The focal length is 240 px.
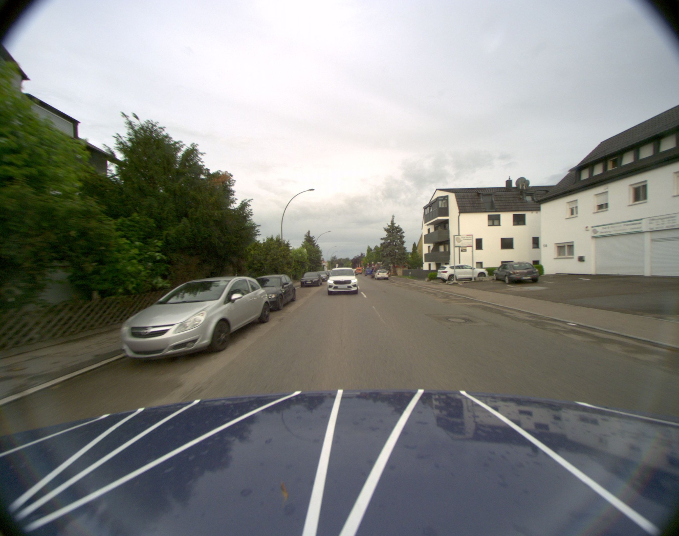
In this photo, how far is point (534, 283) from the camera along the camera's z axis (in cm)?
1610

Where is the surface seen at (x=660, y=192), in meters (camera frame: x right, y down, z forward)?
(18.67, -4.55, 13.91)

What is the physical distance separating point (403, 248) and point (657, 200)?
35.2m

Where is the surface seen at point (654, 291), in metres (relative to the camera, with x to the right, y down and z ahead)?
(13.60, 0.90, 10.33)

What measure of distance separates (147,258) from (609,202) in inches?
1061

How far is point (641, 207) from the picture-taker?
1481 cm

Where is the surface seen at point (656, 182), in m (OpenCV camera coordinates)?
(18.65, -5.21, 14.09)

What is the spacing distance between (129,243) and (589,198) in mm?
27933

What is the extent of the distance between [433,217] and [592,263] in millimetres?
17333

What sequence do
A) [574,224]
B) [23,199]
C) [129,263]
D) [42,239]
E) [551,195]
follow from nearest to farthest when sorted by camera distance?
[23,199]
[42,239]
[129,263]
[574,224]
[551,195]

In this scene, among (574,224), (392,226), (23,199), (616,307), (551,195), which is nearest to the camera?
(23,199)

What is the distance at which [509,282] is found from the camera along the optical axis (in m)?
16.4

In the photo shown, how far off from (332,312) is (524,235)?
29689 mm

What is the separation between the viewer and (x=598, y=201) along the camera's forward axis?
57.2 ft

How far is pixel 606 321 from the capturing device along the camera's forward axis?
696 cm

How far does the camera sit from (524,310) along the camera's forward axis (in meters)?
9.08

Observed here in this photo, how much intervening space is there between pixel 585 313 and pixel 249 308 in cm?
1070

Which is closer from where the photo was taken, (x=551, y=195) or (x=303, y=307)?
(x=303, y=307)

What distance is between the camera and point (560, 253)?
20.8 m

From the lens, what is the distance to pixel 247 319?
5982 mm

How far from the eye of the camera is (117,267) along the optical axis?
739 cm

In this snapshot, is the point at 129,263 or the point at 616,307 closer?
the point at 129,263

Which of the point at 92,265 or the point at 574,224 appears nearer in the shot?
the point at 92,265
